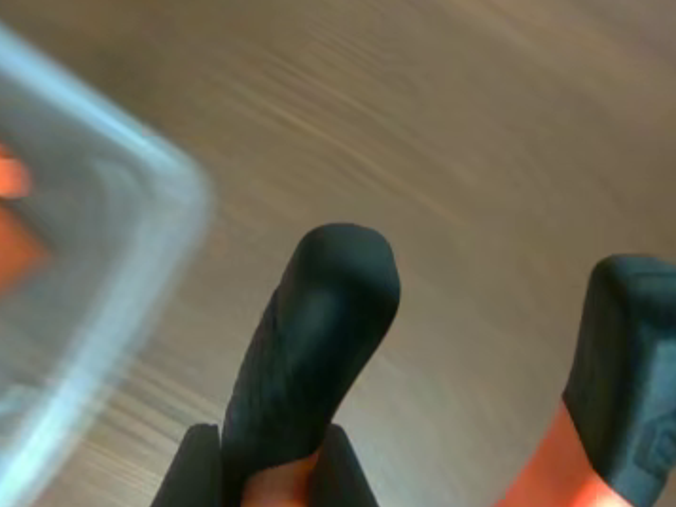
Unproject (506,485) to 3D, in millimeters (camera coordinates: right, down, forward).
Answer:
(91, 127, 355)

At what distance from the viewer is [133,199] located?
296mm

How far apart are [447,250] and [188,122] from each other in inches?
5.92

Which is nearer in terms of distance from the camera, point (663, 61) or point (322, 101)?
point (322, 101)

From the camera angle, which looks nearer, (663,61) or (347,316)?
(347,316)

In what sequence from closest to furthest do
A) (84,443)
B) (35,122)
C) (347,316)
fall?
(347,316) < (35,122) < (84,443)

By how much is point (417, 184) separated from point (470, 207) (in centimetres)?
3.1

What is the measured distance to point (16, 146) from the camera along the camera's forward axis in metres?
0.281

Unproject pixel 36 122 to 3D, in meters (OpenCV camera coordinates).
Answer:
(-0.147, -0.064, 0.282)

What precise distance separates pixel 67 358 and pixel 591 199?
288 millimetres

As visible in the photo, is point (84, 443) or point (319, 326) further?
point (84, 443)

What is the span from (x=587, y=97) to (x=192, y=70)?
0.209 meters

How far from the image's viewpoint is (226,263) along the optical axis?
309 millimetres

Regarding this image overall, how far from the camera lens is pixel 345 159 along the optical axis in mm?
317

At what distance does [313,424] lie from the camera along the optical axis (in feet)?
0.263

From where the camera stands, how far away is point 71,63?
0.283 m

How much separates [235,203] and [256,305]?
0.176 feet

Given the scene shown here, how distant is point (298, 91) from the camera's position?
30.9cm

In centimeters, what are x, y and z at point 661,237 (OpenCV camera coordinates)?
(17.5, -0.9, 36.0)

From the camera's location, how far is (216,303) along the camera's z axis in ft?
1.018

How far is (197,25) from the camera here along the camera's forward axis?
0.294 m

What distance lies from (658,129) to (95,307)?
313 mm

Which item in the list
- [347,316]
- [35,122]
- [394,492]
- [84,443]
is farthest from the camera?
[394,492]
